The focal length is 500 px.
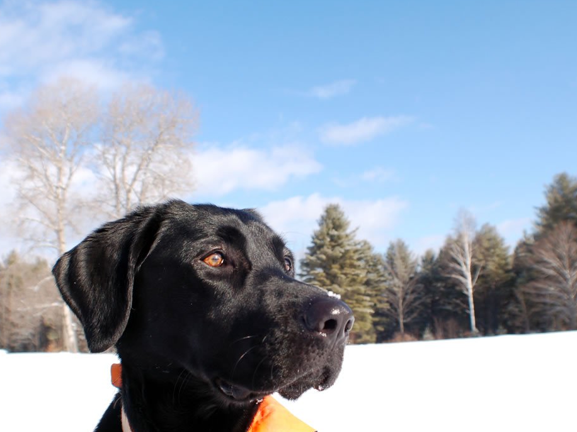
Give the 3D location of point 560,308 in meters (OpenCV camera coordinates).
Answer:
(18.14, 6.18, 32.91)

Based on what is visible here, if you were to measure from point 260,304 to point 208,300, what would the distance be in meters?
0.27

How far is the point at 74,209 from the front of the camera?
21.2 meters

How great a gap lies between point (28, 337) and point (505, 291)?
165 ft

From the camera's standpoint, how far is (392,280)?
4878 cm

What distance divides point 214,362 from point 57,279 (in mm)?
902

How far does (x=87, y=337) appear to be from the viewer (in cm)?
219

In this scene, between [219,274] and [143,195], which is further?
[143,195]

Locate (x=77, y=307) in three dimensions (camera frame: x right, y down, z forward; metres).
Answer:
(-0.99, 0.43, 2.31)

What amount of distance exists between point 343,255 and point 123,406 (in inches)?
1380

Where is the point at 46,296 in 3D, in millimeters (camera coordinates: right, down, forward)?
(-14535, 4843, 29728)

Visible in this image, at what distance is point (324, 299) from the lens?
6.22ft

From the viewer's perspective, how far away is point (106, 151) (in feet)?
69.9

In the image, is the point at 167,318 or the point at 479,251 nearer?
the point at 167,318

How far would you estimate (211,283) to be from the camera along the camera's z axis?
7.24 ft

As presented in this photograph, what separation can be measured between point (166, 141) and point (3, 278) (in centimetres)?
3871

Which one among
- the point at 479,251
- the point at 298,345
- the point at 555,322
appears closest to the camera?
the point at 298,345

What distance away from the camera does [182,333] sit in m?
2.21

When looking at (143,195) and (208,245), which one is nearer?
(208,245)

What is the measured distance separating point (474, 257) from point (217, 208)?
47.7 metres

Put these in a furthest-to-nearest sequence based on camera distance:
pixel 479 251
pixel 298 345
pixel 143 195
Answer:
1. pixel 479 251
2. pixel 143 195
3. pixel 298 345

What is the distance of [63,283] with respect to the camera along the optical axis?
236 centimetres

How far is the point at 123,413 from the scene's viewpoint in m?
2.38
